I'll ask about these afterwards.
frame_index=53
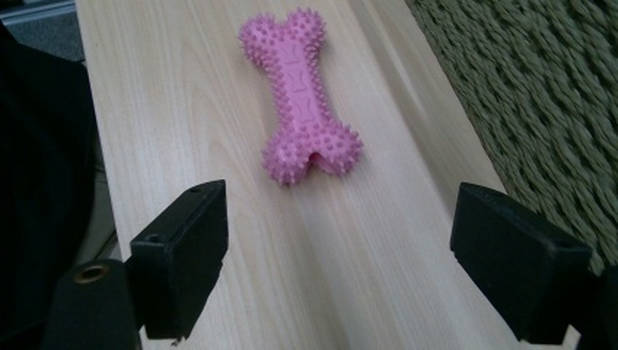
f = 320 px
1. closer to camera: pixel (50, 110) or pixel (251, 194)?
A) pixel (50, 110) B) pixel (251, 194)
B)
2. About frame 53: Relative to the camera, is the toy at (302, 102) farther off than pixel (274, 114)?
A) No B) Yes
A)
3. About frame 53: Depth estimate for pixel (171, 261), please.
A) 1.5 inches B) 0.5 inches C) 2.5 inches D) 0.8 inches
C)
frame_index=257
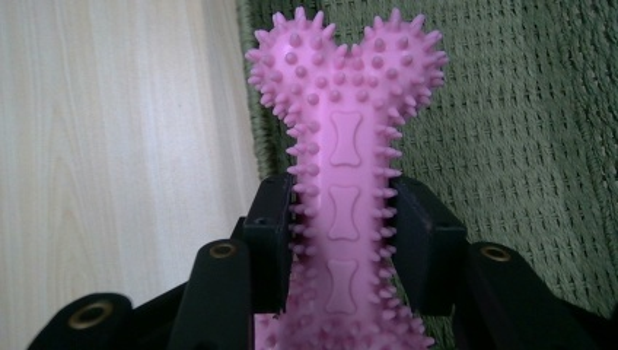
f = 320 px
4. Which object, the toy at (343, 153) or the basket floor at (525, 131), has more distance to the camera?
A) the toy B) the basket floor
B)
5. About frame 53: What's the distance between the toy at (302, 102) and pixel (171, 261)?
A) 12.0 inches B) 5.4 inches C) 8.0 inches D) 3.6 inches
B)
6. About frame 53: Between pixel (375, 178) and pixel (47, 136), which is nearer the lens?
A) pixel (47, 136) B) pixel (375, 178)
B)
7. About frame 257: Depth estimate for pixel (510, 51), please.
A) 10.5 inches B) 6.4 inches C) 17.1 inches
A)
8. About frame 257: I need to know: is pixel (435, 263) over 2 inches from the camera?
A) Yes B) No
A)
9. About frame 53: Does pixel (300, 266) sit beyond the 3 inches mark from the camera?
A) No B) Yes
B)
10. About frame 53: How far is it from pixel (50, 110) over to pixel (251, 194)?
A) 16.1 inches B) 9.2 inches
B)
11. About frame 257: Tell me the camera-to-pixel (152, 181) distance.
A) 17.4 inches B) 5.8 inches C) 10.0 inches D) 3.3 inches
C)
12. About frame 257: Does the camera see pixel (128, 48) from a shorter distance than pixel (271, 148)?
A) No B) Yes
A)
